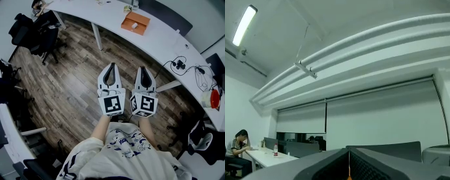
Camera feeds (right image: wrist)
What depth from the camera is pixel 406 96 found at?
1.15 meters

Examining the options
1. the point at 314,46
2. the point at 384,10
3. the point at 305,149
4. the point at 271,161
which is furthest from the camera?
the point at 314,46

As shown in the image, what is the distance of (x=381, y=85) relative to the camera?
4.463ft

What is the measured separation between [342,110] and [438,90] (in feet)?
4.85

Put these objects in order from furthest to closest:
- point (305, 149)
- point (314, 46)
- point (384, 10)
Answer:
point (314, 46), point (384, 10), point (305, 149)

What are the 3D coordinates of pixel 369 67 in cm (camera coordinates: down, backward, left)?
(-33.6, -134.5, -45.0)

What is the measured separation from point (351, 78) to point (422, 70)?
1.01 m

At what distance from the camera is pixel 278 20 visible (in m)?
1.84

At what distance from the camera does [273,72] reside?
333.4 cm

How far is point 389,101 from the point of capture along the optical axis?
125.6cm

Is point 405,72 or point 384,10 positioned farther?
point 384,10

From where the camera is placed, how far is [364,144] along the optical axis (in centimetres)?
120.6

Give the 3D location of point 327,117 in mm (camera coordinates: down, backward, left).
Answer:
(484, -1721, 180)

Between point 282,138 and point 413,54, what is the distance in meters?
3.52

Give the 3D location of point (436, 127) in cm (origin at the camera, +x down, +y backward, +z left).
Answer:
(43.2, -79.2, -118.7)

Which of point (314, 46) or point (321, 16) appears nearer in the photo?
point (321, 16)

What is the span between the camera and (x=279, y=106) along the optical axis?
2.50m

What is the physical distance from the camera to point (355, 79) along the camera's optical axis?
1.45 meters

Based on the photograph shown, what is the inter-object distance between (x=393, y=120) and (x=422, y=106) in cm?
43.5

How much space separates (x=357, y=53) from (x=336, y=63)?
1.059 feet

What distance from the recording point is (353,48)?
154.7 cm

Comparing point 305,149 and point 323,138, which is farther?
point 323,138

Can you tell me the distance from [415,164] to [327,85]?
5.619 ft
